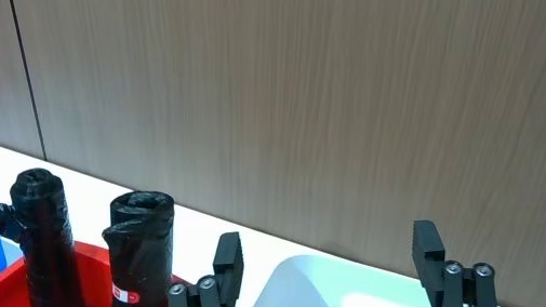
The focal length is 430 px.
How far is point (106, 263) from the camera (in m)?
0.393
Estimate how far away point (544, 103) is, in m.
0.375
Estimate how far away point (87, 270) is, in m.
0.404
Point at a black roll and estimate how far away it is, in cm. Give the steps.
Pixel: (138, 236)
Edges: (111, 277), (170, 279)
Span in pixels = √((170 - 111)² + (279 - 277)²) = 59 px
Actual span ≈ 4.5 cm
Depth = focal length · actual span / span in pixels = 430 · 4.5 / 59 = 32.8 cm
